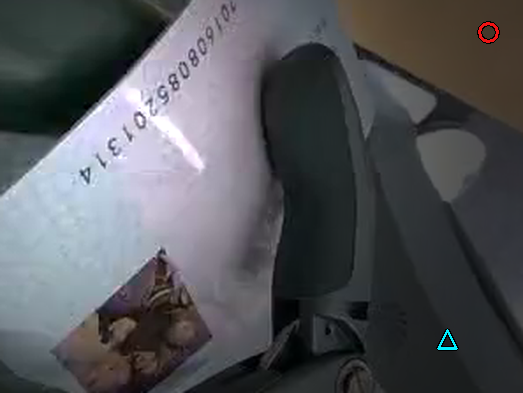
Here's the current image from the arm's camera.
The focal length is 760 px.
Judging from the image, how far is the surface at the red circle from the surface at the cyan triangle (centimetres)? about 85 cm
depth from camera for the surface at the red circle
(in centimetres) about 46 cm
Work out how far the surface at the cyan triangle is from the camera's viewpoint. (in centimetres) about 123 cm
